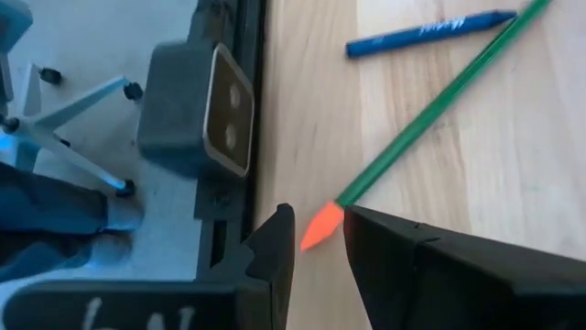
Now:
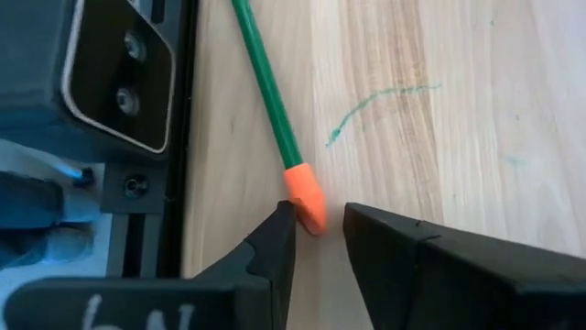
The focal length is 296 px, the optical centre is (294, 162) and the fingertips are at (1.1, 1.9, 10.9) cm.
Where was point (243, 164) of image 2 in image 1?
[304, 183]
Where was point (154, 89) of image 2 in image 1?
[243, 125]
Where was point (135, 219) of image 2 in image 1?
[218, 225]
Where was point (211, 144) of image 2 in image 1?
[279, 166]
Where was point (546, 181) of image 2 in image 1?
[563, 206]
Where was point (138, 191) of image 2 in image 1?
[223, 202]
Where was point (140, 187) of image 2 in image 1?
[225, 199]
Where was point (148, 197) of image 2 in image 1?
[231, 208]
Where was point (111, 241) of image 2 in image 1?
[201, 242]
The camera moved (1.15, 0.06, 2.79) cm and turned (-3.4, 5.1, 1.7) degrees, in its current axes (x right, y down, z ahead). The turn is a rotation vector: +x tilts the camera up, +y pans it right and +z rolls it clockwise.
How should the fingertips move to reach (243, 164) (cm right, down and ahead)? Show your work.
Same point in image 1: (304, 183)
Lens distortion: small
With the camera's turn undone = (304, 183) rotated by (3.4, -5.1, -1.7) degrees = (278, 165)
Disparity in x = 278 - 243 = 35 px
Pixels from centre = 278 - 294 = -16 px
Depth = (focal length * move right - pixels from centre * move ahead) / disparity = (296 * 1.15 - (-16) * 2.79) / 35 = (340.4 - (-44.64)) / 35 = 385.04 / 35 = 11.0 cm
Right of the camera = (x - centre x) * depth / focal length = (243 - 294) * 11.0 / 296 = -1.9 cm
Down from the camera = (y - centre y) * depth / focal length = (164 - 162) * 11.0 / 296 = 0.1 cm
From the fingertips = (right, down, depth) - fingertips = (-1.9, 0.1, 11.0) - (1.1, 1.9, 10.9) = (-3.0, -1.8, 0.1) cm
Is that point where the fingertips would close? maybe
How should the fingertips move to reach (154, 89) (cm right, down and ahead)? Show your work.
Same point in image 1: (243, 125)
Lens distortion: small
With the camera's turn undone = (243, 125) rotated by (3.4, -5.1, -1.7) degrees = (213, 108)
Disparity in x = 213 - 154 = 59 px
Pixels from centre = 213 - 294 = -81 px
Depth = (focal length * move right - pixels from centre * move ahead) / disparity = (296 * 1.15 - (-81) * 2.79) / 59 = (340.4 - (-225.99)) / 59 = 566.39 / 59 = 9.6 cm
Right of the camera = (x - centre x) * depth / focal length = (154 - 294) * 9.6 / 296 = -4.5 cm
Down from the camera = (y - centre y) * depth / focal length = (89 - 162) * 9.6 / 296 = -2.4 cm
From the fingertips = (right, down, depth) - fingertips = (-4.5, -2.4, 9.6) - (1.1, 1.9, 10.9) = (-5.6, -4.3, -1.3) cm
Is that point where the fingertips would close? no
